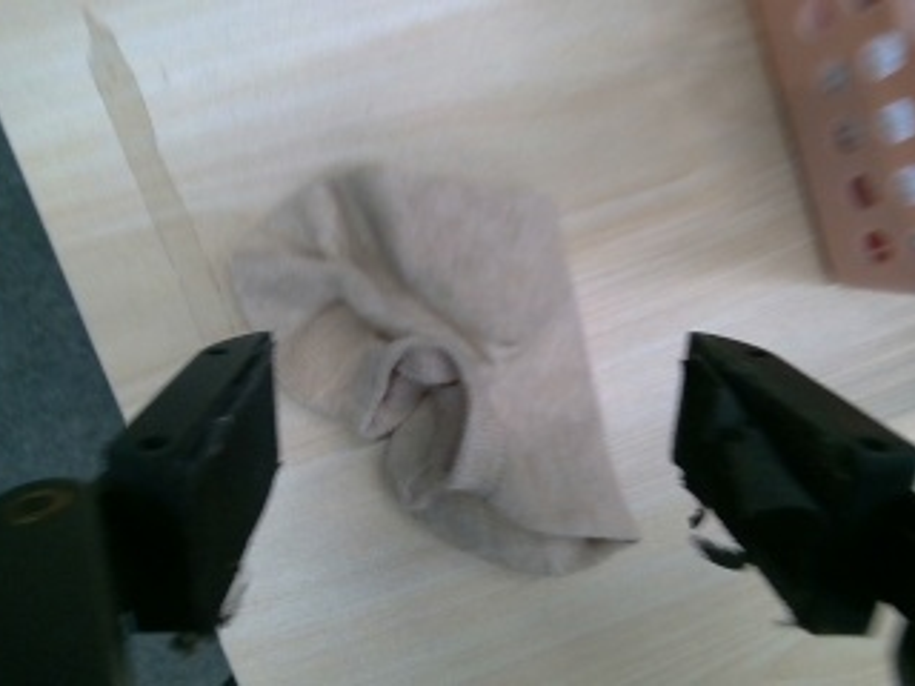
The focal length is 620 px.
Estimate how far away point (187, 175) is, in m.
0.167
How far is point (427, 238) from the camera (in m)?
0.171
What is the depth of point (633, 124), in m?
0.177
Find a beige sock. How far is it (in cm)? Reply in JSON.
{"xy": [401, 278], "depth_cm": 16.8}
